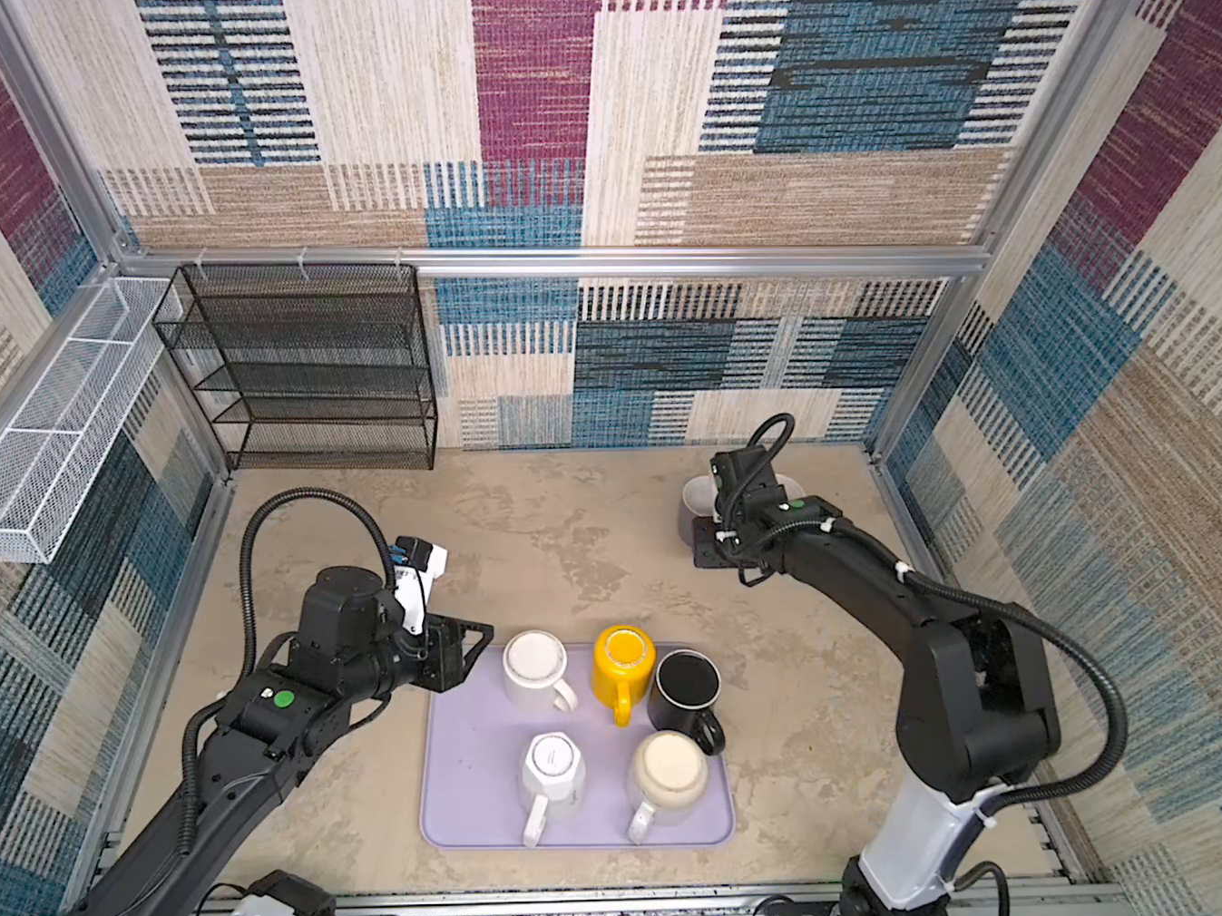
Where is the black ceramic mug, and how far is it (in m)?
(687, 682), 0.848 m
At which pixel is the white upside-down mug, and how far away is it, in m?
(533, 664), 0.886 m
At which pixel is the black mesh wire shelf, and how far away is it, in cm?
(293, 365), 112.6 cm
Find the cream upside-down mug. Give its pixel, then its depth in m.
(669, 768), 0.788 m
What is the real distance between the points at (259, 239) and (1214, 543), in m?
1.146
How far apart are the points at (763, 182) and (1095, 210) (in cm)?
37.2
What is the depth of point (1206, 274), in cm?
66.3
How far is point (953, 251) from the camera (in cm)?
96.3
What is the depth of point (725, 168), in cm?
88.9
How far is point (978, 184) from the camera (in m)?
0.912
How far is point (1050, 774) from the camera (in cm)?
88.9
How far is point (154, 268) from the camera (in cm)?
95.0
